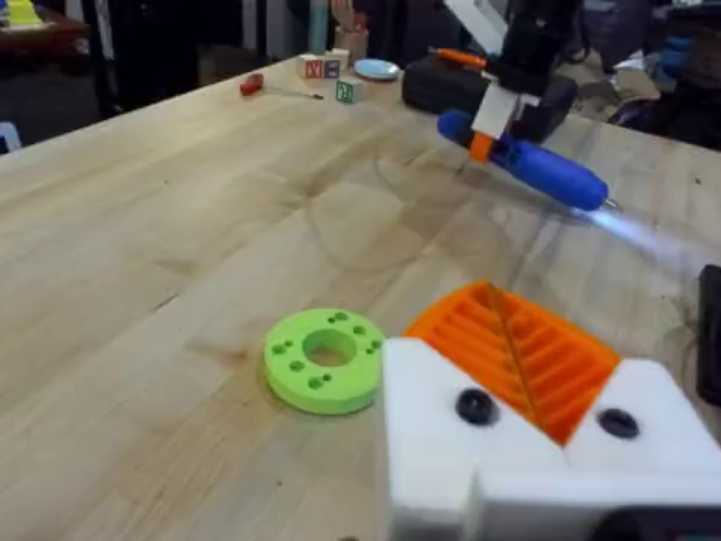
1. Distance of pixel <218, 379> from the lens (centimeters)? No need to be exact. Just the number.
37
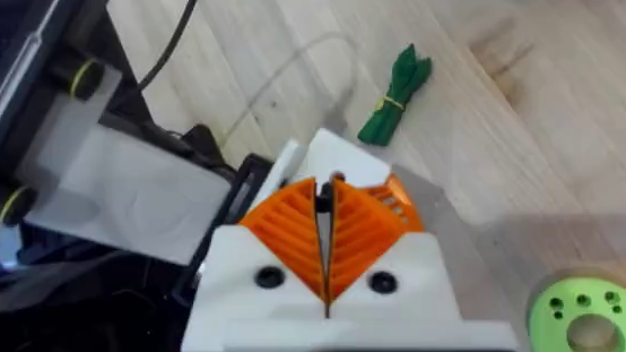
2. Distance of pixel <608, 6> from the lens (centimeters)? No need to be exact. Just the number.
35
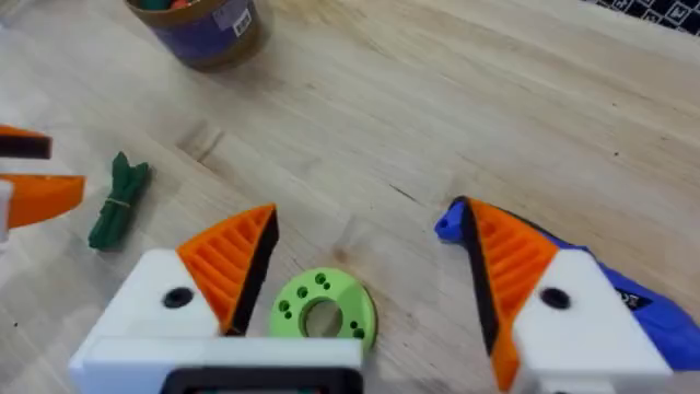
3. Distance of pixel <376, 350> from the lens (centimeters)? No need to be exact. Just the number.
33
